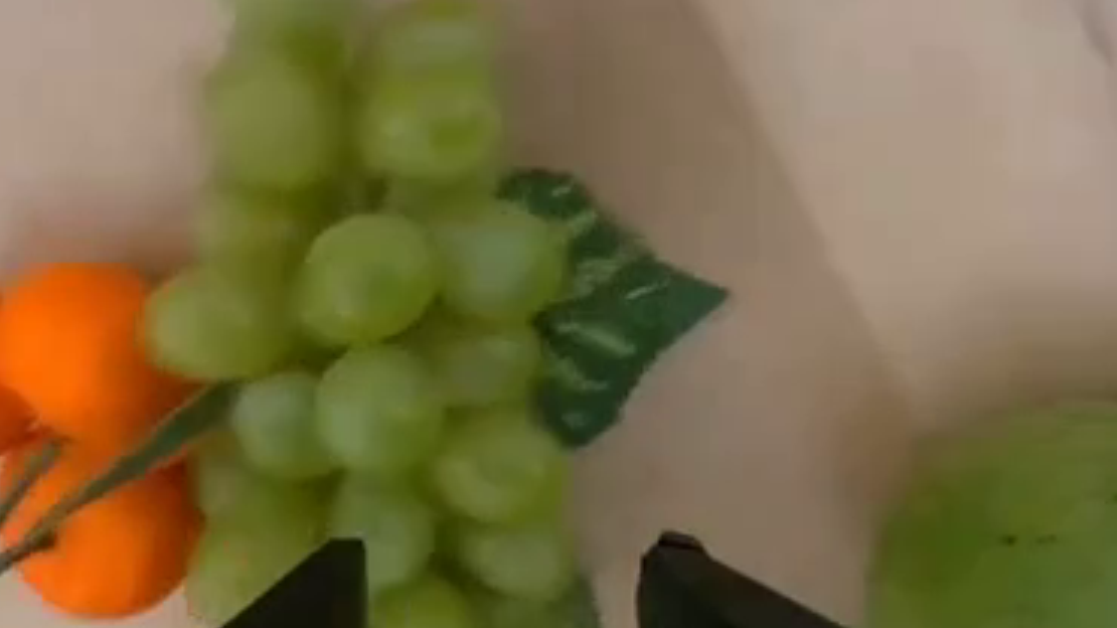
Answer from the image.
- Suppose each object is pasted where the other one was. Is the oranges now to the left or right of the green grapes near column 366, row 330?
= right
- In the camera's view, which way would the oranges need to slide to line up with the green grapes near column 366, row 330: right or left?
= right
